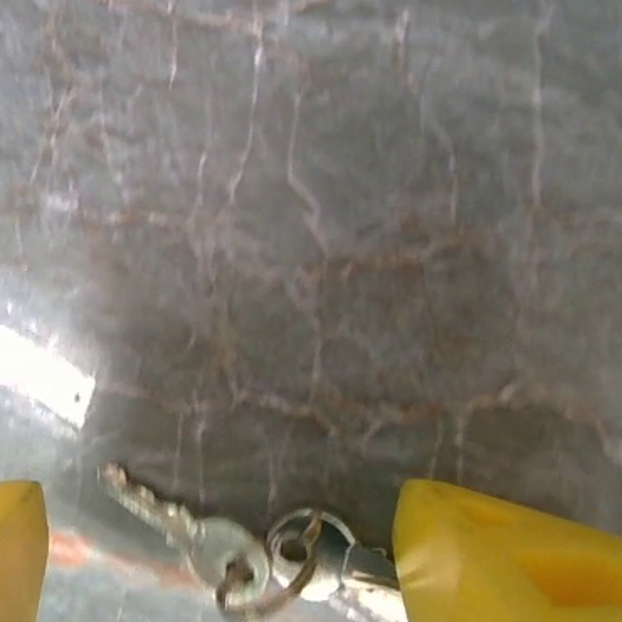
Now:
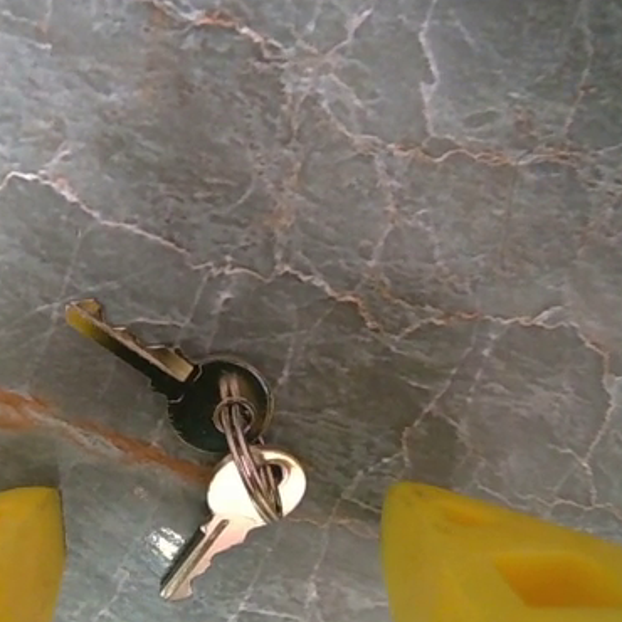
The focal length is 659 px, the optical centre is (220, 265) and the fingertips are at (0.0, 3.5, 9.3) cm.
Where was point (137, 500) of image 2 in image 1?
[181, 617]
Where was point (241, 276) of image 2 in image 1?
[209, 408]
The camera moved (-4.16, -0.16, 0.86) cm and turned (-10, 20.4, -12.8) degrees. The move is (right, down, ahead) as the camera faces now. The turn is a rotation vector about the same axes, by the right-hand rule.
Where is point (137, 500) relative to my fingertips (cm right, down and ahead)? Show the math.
Same point in image 1: (181, 617)
Lens distortion: small
Without the rotation = (181, 617) rotated by (10, -20.4, 12.8) degrees = (-127, 465)
Parallax in x = -127 - 137 = -264 px
Pixels from centre = -127 - 220 = -347 px
Depth = (focal length * move right - pixels from centre * move ahead) / parallax = (659 * (-4.16) - (-347) * 0.86) / (-264) = (-2741.44 - (-298.42)) / (-264) = -2443.02 / (-264) = 9.3 cm
Right of the camera = (x - centre x) * depth / focal length = (137 - 220) * 9.3 / 659 = -1.2 cm
Down from the camera = (y - centre y) * depth / focal length = (500 - 265) * 9.3 / 659 = 3.3 cm
From the fingertips = (right, down, depth) - fingertips = (-1.2, 3.3, 9.3) - (0.0, 3.5, 9.3) = (-1.2, -0.2, 0.0) cm
Is that point where the fingertips would close? yes
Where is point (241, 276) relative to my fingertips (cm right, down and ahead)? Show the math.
Same point in image 1: (209, 408)
Lens distortion: small
Without the rotation = (209, 408) rotated by (10, -20.4, 12.8) degrees = (-54, 263)
Parallax in x = -54 - 241 = -295 px
Pixels from centre = -54 - 220 = -274 px
Depth = (focal length * move right - pixels from centre * move ahead) / parallax = (659 * (-4.16) - (-274) * 0.86) / (-295) = (-2741.44 - (-235.64)) / (-295) = -2505.8 / (-295) = 8.5 cm
Right of the camera = (x - centre x) * depth / focal length = (241 - 220) * 8.5 / 659 = 0.3 cm
Down from the camera = (y - centre y) * depth / focal length = (276 - 265) * 8.5 / 659 = 0.1 cm
From the fingertips = (right, down, depth) - fingertips = (0.3, 0.1, 8.5) - (0.0, 3.5, 9.3) = (0.3, -3.4, -0.8) cm
Is that point where the fingertips would close? no
